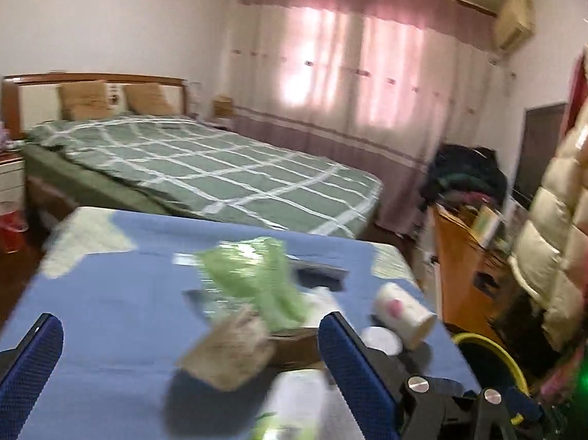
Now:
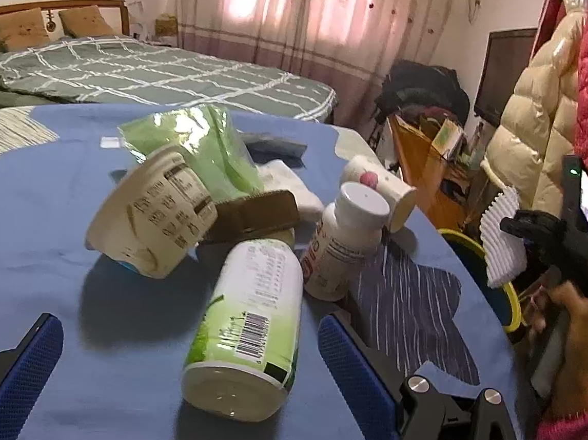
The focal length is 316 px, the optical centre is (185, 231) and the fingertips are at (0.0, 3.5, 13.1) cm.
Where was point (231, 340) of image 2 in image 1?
out of view
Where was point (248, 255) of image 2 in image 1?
[291, 383]
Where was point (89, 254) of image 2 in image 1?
[170, 366]
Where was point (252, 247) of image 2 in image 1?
[294, 377]
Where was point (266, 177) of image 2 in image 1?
[310, 304]
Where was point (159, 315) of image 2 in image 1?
[222, 418]
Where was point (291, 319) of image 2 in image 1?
[317, 430]
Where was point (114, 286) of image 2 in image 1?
[190, 394]
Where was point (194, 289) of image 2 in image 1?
[248, 400]
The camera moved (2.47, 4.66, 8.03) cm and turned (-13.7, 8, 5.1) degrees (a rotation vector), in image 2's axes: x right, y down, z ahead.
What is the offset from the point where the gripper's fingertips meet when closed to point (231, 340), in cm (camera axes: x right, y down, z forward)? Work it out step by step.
Same point in image 1: out of view, so can't triangulate
Estimated depth ~ 13.0 cm
Right of the camera ~ 2.0 cm
Down from the camera ~ 4.7 cm
Offset = (right, down, depth) - fingertips = (2.0, 4.7, 13.0) - (0.0, 3.5, 13.1) = (2.0, 1.2, -0.1) cm
Between the fingers? maybe
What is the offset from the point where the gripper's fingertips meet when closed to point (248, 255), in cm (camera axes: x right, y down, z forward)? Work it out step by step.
Same point in image 1: (291, 383)
Lens distortion: too large to triangulate
Estimated depth ~ 18.3 cm
Right of the camera = (x - centre x) * depth / focal length = (248 - 185) * 18.3 / 316 = 3.6 cm
Down from the camera = (y - centre y) * depth / focal length = (255 - 231) * 18.3 / 316 = 1.4 cm
Offset = (right, down, depth) - fingertips = (3.6, 1.4, 18.3) - (0.0, 3.5, 13.1) = (3.6, -2.1, 5.2) cm
Between the fingers? no
